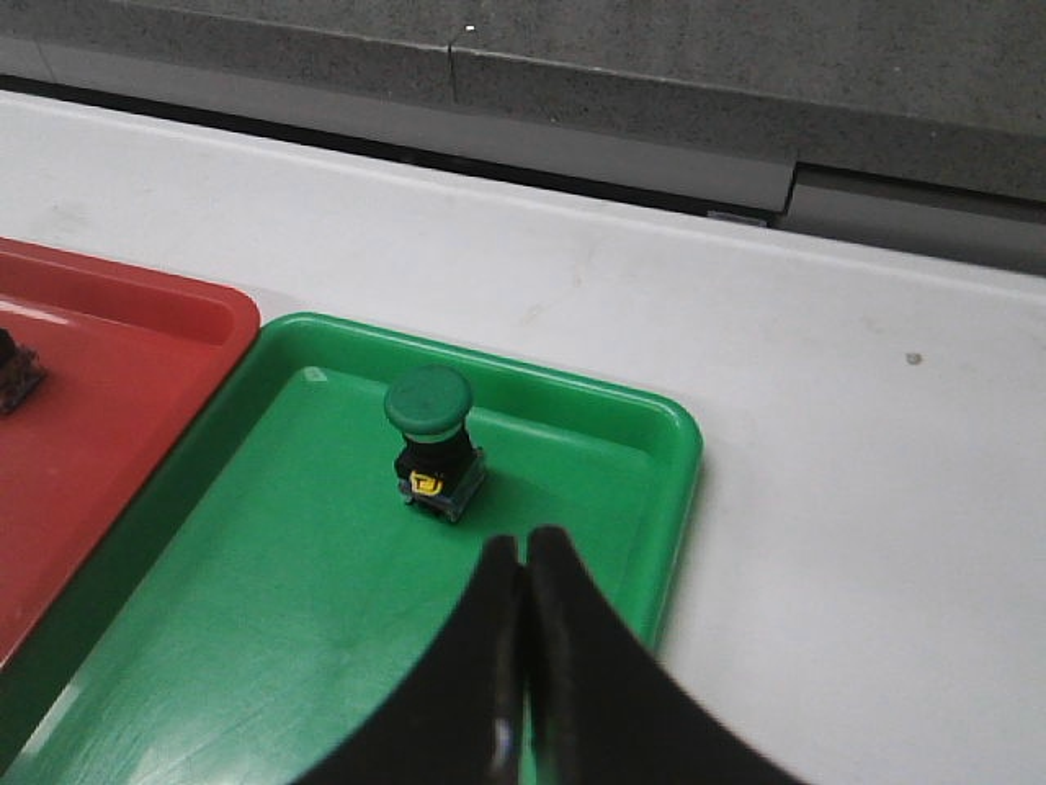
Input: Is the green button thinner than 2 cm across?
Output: No
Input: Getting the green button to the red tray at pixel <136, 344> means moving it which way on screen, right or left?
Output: Left
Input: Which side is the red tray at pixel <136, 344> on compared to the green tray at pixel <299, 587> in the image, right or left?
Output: Left
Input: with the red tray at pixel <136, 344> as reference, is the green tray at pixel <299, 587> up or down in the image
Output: Down
